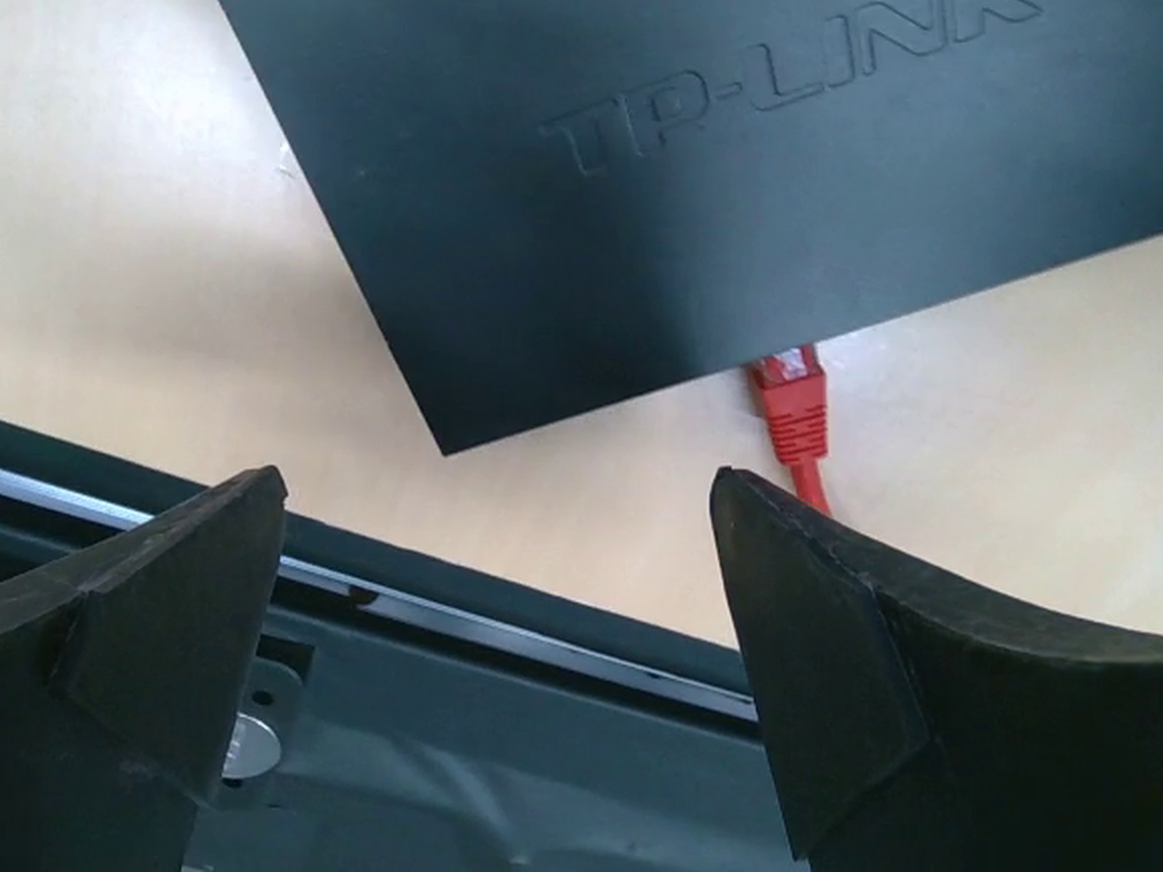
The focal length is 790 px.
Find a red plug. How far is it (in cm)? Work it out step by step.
Position in the image: (789, 379)
Endpoints: (772, 444), (828, 426)
Apparent span = √((828 - 772)² + (444 - 426)²) = 59 px
Real span ≈ 1.2 cm
Distance = focal length · real span / apparent span = 790 · 1.2 / 59 = 16.1 cm
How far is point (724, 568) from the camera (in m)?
0.149
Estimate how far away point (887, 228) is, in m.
0.137
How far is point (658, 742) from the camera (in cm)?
23.8
